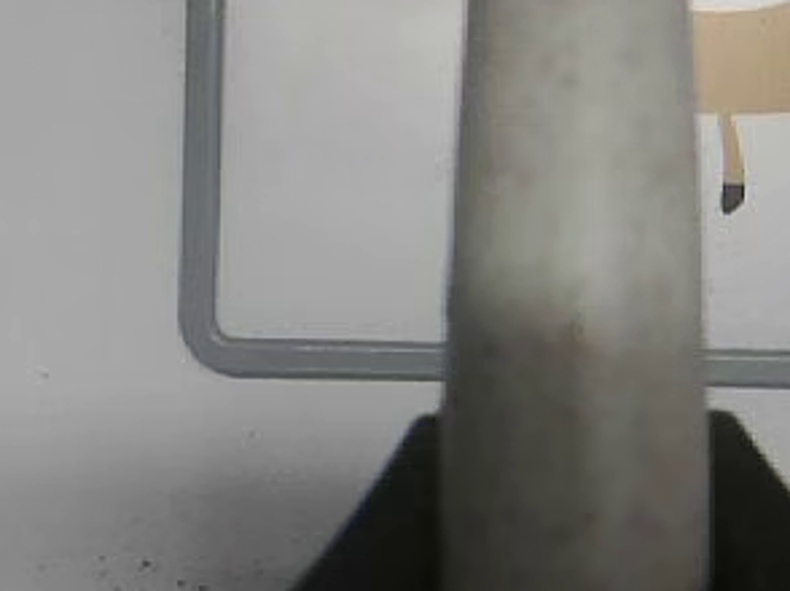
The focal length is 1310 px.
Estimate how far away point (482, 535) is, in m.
0.08
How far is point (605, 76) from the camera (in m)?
0.09
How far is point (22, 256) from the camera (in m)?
0.29
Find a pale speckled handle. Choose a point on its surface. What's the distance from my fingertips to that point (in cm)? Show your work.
Where the fingertips would meet: pixel (578, 524), depth ≈ 12.1 cm
Pale speckled handle: pixel (576, 546), depth ≈ 8.1 cm
Ahead = object depth − fingertip depth = 8.1 − 12.1 = -4.0 cm
Right of the fingertips ≈ 0.0 cm
Down from the fingertips ≈ -0.7 cm
Straight-line distance = √(ahead² + right² + down²) = √((-4.0)² + 0.0² + (-0.7)²) = 4.1 cm
